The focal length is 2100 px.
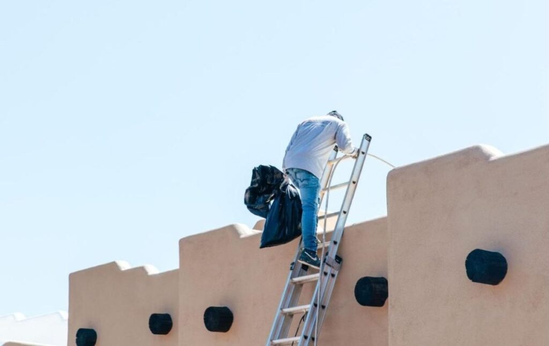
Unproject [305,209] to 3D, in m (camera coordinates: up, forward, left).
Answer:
(-0.31, 17.66, -0.26)

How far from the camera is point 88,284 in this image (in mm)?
25641

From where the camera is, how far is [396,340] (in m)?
15.4

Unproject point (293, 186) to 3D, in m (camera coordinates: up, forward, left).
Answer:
(-0.12, 18.56, -0.17)

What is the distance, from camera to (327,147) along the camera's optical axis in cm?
1814

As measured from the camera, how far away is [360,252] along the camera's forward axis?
1759cm

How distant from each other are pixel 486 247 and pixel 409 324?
1070 millimetres

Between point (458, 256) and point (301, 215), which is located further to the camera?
point (301, 215)

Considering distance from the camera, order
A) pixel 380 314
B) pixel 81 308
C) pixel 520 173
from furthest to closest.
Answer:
pixel 81 308 > pixel 380 314 > pixel 520 173

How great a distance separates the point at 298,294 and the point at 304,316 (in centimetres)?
26

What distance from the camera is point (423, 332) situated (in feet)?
49.4

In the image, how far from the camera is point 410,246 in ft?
51.1

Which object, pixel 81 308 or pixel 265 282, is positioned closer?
pixel 265 282

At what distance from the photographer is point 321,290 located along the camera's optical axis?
17.5m

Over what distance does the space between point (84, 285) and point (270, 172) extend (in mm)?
7787

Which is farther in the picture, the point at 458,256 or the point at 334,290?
the point at 334,290

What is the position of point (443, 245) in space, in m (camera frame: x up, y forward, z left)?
(-0.52, 15.16, -1.22)

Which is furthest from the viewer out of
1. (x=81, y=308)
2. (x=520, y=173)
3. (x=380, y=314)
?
(x=81, y=308)

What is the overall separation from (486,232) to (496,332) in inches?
33.8

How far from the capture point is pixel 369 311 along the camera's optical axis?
17.3 m

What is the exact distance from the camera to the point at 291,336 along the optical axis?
18.5 meters

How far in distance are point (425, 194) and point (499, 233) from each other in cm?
130

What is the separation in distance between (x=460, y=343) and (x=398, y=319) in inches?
41.4
